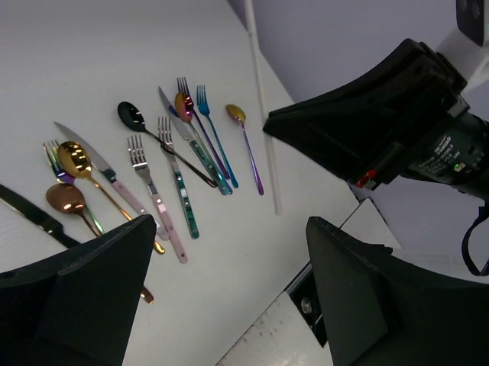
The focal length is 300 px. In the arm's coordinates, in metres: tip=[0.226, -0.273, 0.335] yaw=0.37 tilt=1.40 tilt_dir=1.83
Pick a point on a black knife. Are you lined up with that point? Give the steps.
Black knife: pixel (30, 214)
Spot straight below the gripper: (105, 295)
Error right in the picture ≈ -0.108 m
Error up in the picture ≈ 0.085 m
Picture right, in the arm's axes = (cos(yaw), sin(yaw)) = (cos(0.37), sin(0.37)) = (0.932, 0.362)
Picture up, in the arm's axes = (-sin(yaw), cos(yaw)) = (-0.362, 0.932)
Move = error right · picture right + error up · picture up = -0.108 · (0.932, 0.362) + 0.085 · (-0.362, 0.932) = (-0.131, 0.040) m
Target = tip + move = (0.226, -0.273) + (-0.131, 0.040) = (0.095, -0.233) m
Length of the move = √((-0.131)² + 0.040²) = 0.137 m
Lined up (within 0.02 m)? 0.137 ≥ 0.02, so no
